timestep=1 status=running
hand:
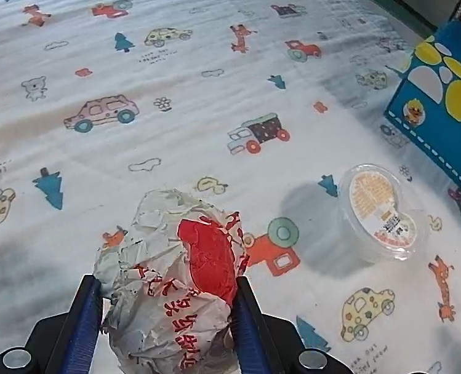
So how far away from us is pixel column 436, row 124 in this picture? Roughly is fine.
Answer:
About 30 centimeters
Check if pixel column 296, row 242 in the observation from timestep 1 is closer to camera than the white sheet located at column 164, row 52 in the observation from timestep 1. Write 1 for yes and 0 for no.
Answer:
1
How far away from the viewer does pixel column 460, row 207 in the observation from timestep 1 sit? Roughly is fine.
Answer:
About 30 centimeters
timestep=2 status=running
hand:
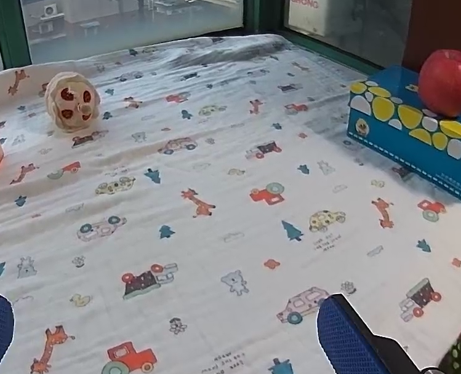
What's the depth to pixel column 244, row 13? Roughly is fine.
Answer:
About 93 centimeters
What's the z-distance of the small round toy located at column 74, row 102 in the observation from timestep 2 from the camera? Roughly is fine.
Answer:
About 50 centimeters
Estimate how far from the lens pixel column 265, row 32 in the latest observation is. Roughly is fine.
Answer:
About 95 centimeters
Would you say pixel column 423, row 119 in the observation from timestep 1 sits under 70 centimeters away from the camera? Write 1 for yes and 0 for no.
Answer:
1
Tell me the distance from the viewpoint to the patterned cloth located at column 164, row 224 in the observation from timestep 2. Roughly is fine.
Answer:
About 39 centimeters
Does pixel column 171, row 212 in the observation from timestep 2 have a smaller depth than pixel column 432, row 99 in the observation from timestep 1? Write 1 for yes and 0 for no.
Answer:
0
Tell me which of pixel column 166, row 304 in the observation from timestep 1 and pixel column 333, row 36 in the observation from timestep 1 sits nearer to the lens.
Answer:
Pixel column 166, row 304 in the observation from timestep 1
